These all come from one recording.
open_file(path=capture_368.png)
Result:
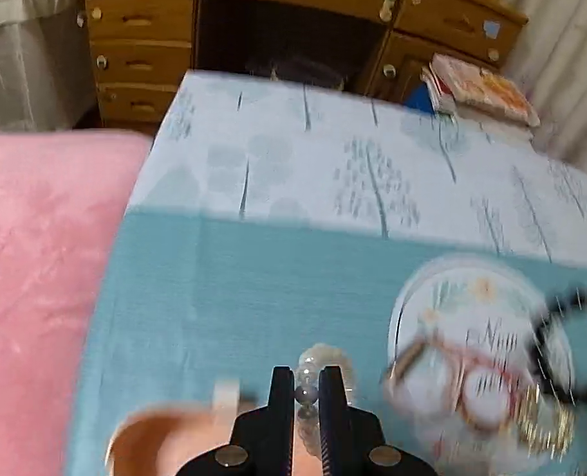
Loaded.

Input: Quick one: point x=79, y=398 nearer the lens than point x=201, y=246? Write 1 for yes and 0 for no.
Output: 1
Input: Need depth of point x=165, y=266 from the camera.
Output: 11.8 inches.
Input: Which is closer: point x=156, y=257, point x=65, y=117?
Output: Point x=156, y=257.
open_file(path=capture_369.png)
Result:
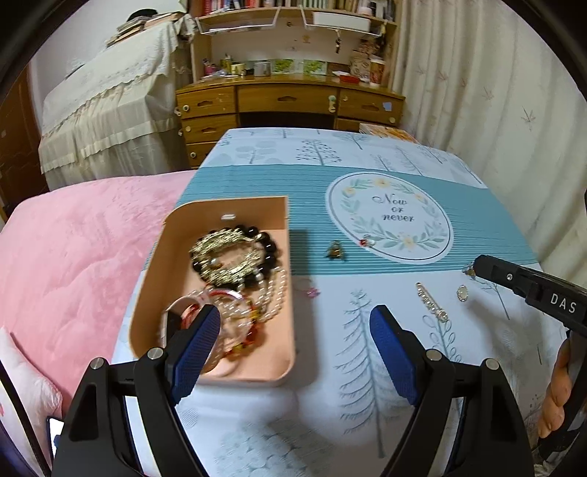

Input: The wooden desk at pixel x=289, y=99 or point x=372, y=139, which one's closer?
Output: Point x=372, y=139.
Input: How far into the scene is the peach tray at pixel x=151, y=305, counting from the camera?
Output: 6.6 inches.
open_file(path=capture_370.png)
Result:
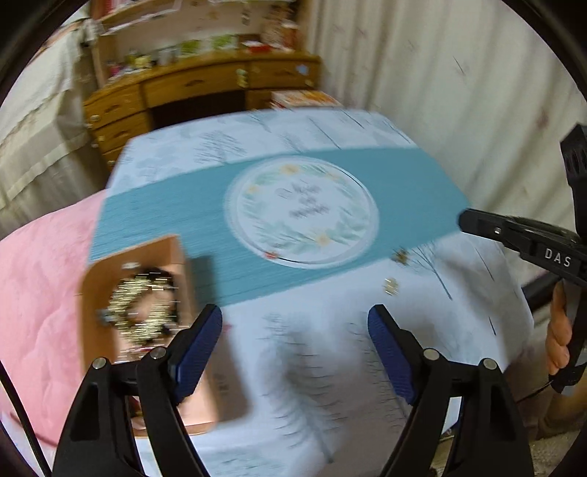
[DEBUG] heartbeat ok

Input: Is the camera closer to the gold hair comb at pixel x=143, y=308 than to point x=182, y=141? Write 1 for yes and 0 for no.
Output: 1
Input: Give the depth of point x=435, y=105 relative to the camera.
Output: 15.8 inches.
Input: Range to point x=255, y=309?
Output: 8.5 inches.
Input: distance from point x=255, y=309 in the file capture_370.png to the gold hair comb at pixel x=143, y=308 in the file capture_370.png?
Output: 4.9 inches.
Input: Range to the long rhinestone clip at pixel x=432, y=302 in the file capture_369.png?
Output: 8.1 inches.
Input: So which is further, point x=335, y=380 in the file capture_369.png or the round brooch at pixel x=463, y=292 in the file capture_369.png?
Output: The round brooch at pixel x=463, y=292 in the file capture_369.png.
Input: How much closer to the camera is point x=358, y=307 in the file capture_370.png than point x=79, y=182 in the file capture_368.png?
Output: 10.2 inches.
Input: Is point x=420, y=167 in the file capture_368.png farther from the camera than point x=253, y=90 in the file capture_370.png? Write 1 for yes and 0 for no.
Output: 0
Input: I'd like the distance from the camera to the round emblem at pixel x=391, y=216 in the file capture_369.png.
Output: 11.6 inches.
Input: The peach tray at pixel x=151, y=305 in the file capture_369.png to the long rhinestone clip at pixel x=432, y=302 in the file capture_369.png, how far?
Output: 10.9 inches.
